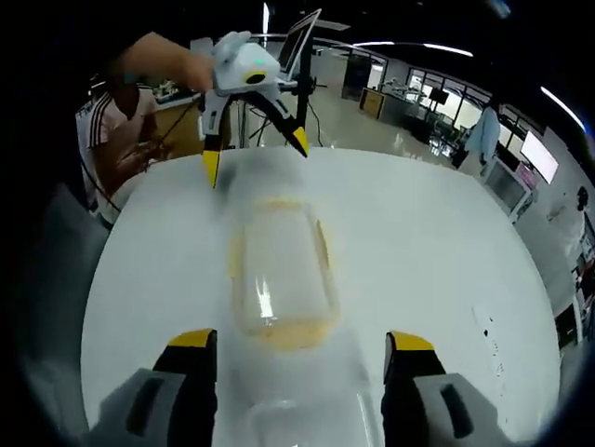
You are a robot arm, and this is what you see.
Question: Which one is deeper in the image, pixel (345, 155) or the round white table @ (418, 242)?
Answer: Pixel (345, 155)

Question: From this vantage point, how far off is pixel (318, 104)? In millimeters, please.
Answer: About 3611 millimeters

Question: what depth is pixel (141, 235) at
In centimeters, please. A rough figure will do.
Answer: About 23 centimeters

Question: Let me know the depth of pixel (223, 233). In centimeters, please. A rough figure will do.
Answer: About 25 centimeters

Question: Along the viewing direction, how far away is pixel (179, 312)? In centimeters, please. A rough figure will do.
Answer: About 17 centimeters

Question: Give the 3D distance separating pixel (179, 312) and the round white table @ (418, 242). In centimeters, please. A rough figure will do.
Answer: About 34 centimeters

